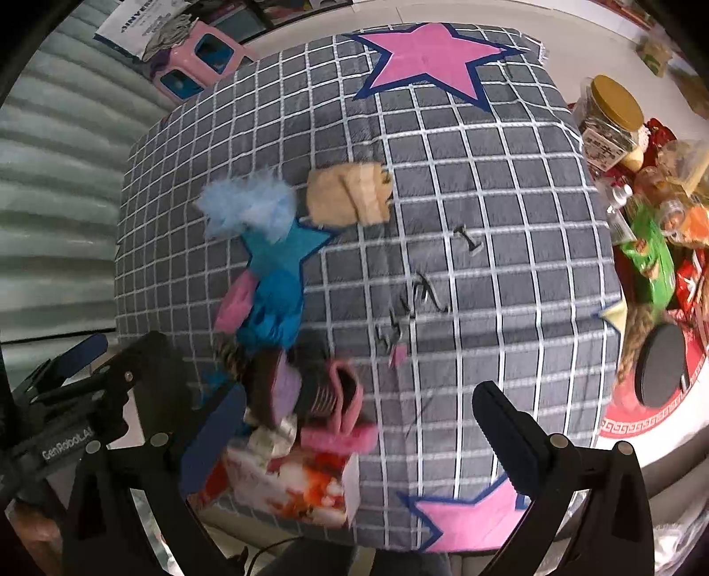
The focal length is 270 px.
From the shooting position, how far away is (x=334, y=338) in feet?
0.91

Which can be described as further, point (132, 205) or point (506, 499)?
point (132, 205)

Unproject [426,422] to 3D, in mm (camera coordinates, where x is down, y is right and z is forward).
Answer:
(123, 72, 257)

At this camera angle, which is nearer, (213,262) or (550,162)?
(550,162)

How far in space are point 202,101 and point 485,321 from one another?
54.1cm

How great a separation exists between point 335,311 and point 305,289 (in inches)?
1.57

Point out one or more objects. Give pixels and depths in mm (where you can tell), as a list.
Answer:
- red mat (642, 420)
- jar (611, 115)
- pink bar (338, 438): 235 mm
- pink-rimmed striped sock (333, 394): 229 mm

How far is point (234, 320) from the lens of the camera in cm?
24.8

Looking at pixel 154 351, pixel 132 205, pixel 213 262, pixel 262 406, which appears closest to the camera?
pixel 154 351

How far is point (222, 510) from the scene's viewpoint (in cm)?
33.5

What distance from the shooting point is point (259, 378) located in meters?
0.20

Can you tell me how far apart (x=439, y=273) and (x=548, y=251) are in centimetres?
11.7

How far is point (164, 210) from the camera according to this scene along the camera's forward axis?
1.143 feet

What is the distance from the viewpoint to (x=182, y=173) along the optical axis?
33.7 centimetres

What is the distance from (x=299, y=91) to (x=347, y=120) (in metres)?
0.10

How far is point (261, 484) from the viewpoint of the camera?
0.779ft

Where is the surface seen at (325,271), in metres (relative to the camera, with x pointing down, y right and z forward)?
(-0.032, -0.033, 0.280)

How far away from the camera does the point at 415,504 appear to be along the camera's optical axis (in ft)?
0.84
